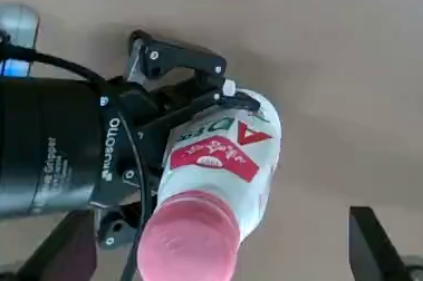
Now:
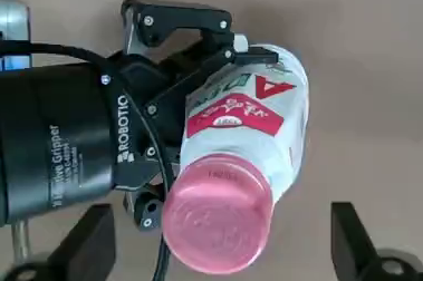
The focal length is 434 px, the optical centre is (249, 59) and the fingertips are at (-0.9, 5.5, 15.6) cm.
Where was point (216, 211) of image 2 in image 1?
[188, 244]
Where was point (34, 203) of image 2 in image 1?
[16, 207]
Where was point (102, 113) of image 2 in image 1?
[95, 132]
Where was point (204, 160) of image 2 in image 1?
[185, 194]
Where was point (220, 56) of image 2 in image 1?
[209, 97]
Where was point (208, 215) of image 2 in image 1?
[181, 247]
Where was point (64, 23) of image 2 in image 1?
[64, 32]
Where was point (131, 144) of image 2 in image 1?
[112, 164]
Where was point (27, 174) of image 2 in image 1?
[18, 178]
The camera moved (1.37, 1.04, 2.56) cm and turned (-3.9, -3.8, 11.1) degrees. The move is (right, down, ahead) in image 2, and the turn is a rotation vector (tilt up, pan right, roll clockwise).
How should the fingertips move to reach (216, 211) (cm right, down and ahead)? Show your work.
In image 1: (188, 244)
Lens distortion: small
Without the rotation = (188, 244) rotated by (3.9, 3.8, -11.1) degrees = (251, 215)
Disparity in x = 251 - 216 = 35 px
Pixels from centre = 251 - 249 = 2 px
Depth = (focal length * move right - pixels from centre * move ahead) / disparity = (434 * 1.37 - 2 * 2.56) / 35 = (594.58 - 5.12) / 35 = 589.46 / 35 = 16.8 cm
Right of the camera = (x - centre x) * depth / focal length = (216 - 249) * 16.8 / 434 = -1.3 cm
Down from the camera = (y - centre y) * depth / focal length = (211 - 59) * 16.8 / 434 = 5.9 cm
Offset = (right, down, depth) - fingertips = (-1.3, 5.9, 16.8) - (-0.9, 5.5, 15.6) = (-0.4, 0.4, 1.2) cm
Between the fingers? maybe
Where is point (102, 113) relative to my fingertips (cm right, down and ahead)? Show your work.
In image 1: (95, 132)
Lens distortion: small
Without the rotation = (95, 132) rotated by (3.9, 3.8, -11.1) degrees = (142, 126)
Disparity in x = 142 - 102 = 40 px
Pixels from centre = 142 - 249 = -107 px
Depth = (focal length * move right - pixels from centre * move ahead) / disparity = (434 * 1.37 - (-107) * 2.56) / 40 = (594.58 - (-273.92)) / 40 = 868.5 / 40 = 21.7 cm
Right of the camera = (x - centre x) * depth / focal length = (102 - 249) * 21.7 / 434 = -7.4 cm
Down from the camera = (y - centre y) * depth / focal length = (113 - 59) * 21.7 / 434 = 2.7 cm
Offset = (right, down, depth) - fingertips = (-7.4, 2.7, 21.7) - (-0.9, 5.5, 15.6) = (-6.5, -2.8, 6.1) cm
Between the fingers? no
